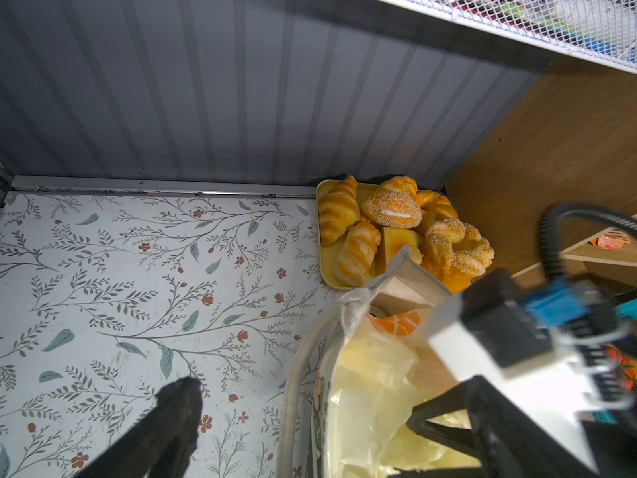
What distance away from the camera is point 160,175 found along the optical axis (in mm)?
505

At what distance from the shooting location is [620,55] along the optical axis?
0.866ft

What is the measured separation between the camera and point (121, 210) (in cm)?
45.1

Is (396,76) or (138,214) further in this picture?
(138,214)

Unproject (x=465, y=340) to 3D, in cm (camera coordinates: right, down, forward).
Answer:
(6.9, 4.5, 12.2)

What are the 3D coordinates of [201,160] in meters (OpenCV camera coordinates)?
(-0.206, -0.130, 0.488)

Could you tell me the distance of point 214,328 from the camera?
0.40 m

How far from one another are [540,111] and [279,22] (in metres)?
0.42

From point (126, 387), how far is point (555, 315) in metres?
0.44

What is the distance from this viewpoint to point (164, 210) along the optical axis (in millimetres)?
466

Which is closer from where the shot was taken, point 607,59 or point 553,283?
point 553,283

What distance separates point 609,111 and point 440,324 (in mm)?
413

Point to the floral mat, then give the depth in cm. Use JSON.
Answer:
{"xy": [95, 269], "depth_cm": 40.4}

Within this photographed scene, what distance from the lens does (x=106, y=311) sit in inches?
15.04

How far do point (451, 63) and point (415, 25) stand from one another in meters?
0.09

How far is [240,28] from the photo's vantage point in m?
0.32

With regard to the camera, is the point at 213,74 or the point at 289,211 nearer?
the point at 213,74

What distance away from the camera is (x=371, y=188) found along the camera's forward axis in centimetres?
57.1
